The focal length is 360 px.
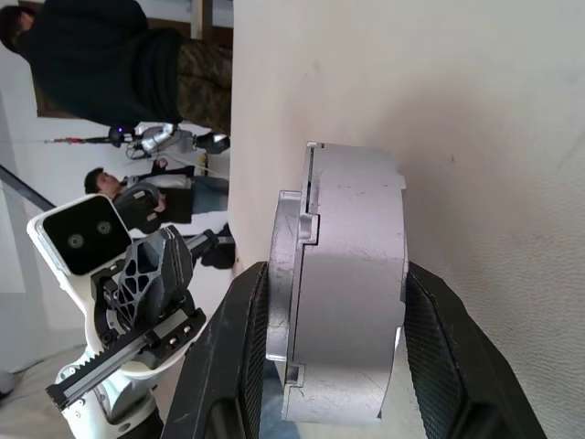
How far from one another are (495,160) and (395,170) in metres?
0.03

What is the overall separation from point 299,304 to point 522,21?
0.305 ft

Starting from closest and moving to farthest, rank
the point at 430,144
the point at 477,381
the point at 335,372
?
the point at 477,381 < the point at 335,372 < the point at 430,144

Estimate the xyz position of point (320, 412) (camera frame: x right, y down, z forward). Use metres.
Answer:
(0.009, 0.048, 0.093)

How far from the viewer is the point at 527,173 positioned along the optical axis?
9.3 centimetres

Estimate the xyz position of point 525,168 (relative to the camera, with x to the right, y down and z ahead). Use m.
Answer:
(0.062, -0.014, 0.093)

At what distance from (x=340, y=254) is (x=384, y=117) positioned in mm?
99

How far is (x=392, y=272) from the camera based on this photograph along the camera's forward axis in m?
0.08

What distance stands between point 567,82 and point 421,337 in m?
0.07

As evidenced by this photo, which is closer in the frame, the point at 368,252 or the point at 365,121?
the point at 368,252

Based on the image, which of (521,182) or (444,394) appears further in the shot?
(521,182)

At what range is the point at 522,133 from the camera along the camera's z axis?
0.09 metres

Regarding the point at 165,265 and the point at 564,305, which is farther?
the point at 165,265

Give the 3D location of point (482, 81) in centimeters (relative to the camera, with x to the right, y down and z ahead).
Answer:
(5.8, -4.2, 10.6)

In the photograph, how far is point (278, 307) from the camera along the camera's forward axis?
9.3 centimetres

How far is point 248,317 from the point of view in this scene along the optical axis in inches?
2.86

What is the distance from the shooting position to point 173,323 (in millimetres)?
165

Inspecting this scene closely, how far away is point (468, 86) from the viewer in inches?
4.40

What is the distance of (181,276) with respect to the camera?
136 mm

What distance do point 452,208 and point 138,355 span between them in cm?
15.2

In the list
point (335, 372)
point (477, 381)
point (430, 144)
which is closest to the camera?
point (477, 381)

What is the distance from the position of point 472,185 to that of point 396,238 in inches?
1.76

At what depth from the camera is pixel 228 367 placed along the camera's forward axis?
2.47 inches
